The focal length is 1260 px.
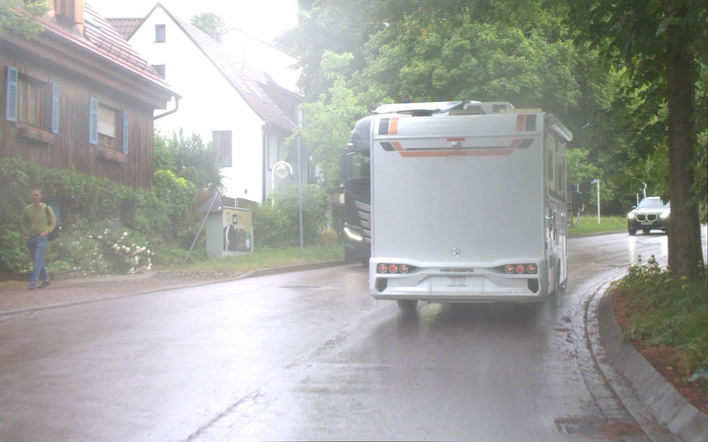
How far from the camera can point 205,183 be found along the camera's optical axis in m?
39.3

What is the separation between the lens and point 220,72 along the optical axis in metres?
48.1

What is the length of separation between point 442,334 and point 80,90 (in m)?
17.1

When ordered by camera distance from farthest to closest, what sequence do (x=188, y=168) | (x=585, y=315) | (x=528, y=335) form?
(x=188, y=168) → (x=585, y=315) → (x=528, y=335)

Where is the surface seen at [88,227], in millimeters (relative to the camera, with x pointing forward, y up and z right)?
(28004, -234, -5838)

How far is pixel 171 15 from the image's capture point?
48566 mm

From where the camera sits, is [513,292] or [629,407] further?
[513,292]

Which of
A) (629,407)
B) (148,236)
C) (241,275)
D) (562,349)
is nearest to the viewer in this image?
(629,407)

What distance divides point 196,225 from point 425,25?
20236 millimetres

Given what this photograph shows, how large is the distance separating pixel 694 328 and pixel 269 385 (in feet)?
12.0

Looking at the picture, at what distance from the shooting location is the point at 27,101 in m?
27.0

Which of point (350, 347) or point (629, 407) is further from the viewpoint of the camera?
point (350, 347)

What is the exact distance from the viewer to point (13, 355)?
12808mm

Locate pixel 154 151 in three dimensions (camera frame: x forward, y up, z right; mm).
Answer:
(35108, 1806, -5477)

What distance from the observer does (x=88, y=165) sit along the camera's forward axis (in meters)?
30.4

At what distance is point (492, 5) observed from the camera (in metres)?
17.6

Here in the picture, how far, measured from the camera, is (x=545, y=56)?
41.4 m

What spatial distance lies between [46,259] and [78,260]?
13.0ft

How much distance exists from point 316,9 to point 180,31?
19.7 feet

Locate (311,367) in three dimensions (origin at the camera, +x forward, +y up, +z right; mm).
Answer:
(12129, -1439, -382)

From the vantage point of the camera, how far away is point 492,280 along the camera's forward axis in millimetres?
15274

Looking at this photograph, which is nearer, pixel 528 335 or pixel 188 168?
pixel 528 335

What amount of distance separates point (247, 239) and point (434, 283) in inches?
786
